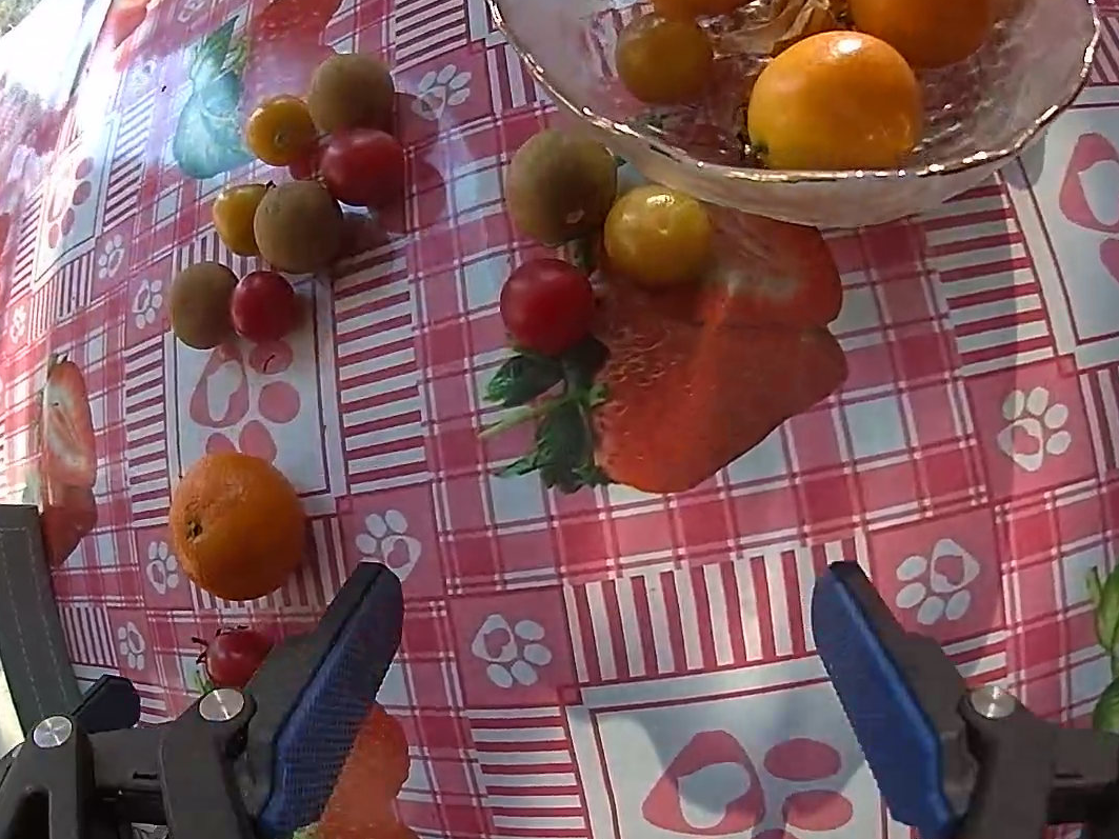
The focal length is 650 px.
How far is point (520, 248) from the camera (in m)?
0.155
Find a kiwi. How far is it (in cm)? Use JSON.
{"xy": [202, 290], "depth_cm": 15.9}
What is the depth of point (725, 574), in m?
0.136
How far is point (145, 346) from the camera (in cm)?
18.8
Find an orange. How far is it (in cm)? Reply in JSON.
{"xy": [840, 99], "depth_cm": 10.7}
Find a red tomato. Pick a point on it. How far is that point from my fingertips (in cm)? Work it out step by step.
Where the fingertips would meet: at (611, 580), depth: about 12.9 cm
Red tomato: at (547, 304), depth: about 13.3 cm
Ahead = object depth - fingertip depth = 13.3 - 12.9 = 0.4 cm
Right of the fingertips: about -1.3 cm
Down from the fingertips: about -5.7 cm
Straight-line distance = sqrt(ahead^2 + right^2 + down^2) = sqrt(0.4^2 + (-1.3)^2 + (-5.7)^2) = 5.9 cm
